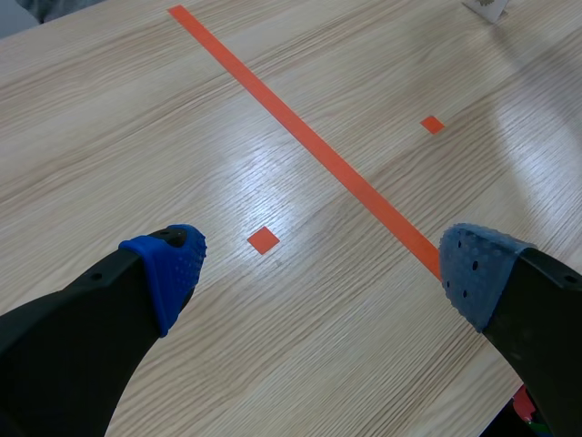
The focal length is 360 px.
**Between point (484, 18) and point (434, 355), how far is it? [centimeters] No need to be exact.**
Best guess: 41 cm.

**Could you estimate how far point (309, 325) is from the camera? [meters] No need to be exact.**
Roughly 0.27 m.

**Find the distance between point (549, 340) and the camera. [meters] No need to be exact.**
0.08 m, roughly.

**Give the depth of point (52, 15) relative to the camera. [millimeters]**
The camera is 426 mm from point (52, 15).

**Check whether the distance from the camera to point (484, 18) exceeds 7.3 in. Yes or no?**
Yes.

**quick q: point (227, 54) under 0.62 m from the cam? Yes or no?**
Yes.

